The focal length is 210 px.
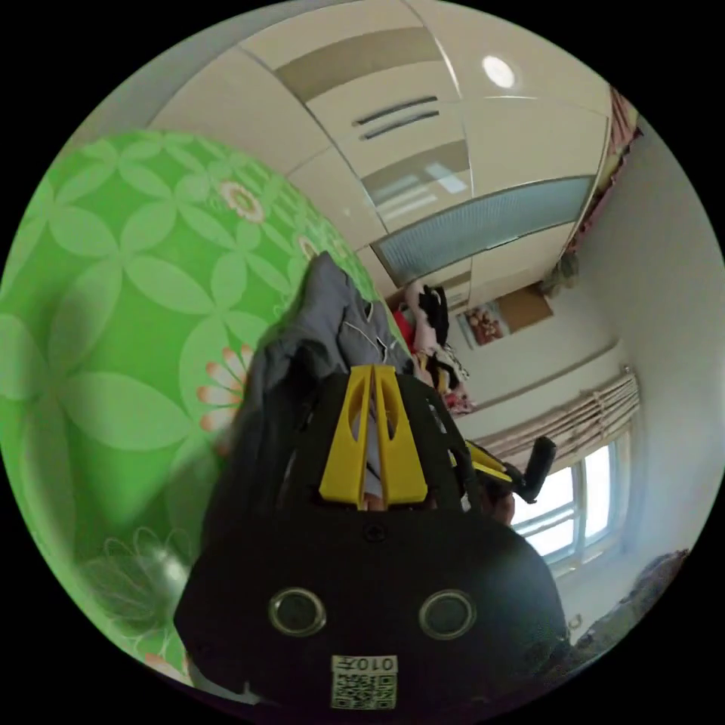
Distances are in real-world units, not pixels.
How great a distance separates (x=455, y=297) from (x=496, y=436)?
59.81 inches

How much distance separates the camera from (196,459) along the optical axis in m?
0.09

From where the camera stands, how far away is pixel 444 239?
3.373 ft

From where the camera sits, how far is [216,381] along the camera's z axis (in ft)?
0.40

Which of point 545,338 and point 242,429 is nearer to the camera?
point 242,429

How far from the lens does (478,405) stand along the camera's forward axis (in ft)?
7.41

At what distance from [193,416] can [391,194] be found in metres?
0.99

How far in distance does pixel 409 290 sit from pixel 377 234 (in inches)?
21.40

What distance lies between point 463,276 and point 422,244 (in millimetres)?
602

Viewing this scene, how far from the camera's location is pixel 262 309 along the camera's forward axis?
191 millimetres

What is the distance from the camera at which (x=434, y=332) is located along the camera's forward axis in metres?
1.35

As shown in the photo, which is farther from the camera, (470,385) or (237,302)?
(470,385)

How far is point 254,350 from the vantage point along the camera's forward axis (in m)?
0.17

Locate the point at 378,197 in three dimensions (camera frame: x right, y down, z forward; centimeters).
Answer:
(6.1, -71.3, 70.4)

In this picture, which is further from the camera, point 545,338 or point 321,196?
point 545,338

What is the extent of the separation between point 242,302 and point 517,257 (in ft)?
6.51

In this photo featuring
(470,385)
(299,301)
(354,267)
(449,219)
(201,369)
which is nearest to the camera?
(201,369)

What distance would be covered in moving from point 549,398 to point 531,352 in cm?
58.0

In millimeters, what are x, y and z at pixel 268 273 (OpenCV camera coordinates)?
(-109, -111, 215)

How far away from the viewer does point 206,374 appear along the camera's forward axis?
0.384 ft

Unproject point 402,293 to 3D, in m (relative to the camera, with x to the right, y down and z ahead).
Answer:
(0.281, -0.555, 1.460)

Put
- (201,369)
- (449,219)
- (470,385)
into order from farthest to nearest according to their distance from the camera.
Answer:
(470,385)
(449,219)
(201,369)

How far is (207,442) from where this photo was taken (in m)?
0.10
